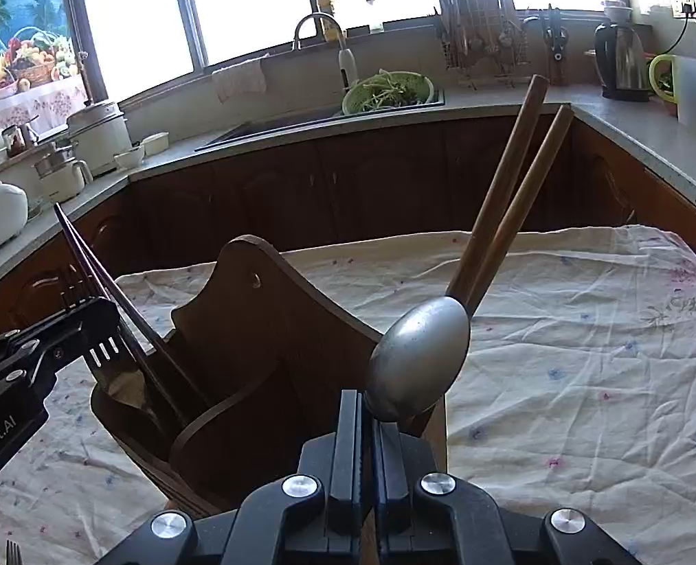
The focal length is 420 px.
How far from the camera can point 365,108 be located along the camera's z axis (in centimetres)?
121.4

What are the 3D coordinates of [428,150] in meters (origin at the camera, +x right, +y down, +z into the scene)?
(0.211, -0.349, 1.067)

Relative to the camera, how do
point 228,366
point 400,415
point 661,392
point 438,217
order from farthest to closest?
point 438,217 > point 661,392 > point 228,366 > point 400,415

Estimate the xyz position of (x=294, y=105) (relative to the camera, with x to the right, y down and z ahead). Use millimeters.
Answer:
(-212, -695, 1550)

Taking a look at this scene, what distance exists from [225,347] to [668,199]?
1.983ft

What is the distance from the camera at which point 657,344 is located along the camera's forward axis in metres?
0.26

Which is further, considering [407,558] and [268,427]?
[268,427]

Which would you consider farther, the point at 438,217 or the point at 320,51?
the point at 320,51

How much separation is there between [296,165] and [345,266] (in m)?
0.80

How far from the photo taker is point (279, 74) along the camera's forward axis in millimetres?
1504

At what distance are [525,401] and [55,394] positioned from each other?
17.84 inches

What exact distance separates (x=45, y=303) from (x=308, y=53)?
1.25 m

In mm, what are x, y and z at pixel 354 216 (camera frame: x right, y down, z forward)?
(18, -190, 1214)

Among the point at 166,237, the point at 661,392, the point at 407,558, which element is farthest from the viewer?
the point at 166,237

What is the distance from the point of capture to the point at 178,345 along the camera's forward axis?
188mm

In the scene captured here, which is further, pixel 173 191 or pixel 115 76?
pixel 115 76

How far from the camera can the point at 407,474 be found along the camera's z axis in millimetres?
83

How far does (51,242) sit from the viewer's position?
3.042ft

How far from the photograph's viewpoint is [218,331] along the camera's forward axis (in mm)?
172

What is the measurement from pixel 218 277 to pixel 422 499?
4.58 inches

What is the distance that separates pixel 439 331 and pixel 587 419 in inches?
7.95

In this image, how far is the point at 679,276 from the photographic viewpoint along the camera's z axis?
1.016 feet

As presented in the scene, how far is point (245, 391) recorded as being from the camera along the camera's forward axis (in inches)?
5.74
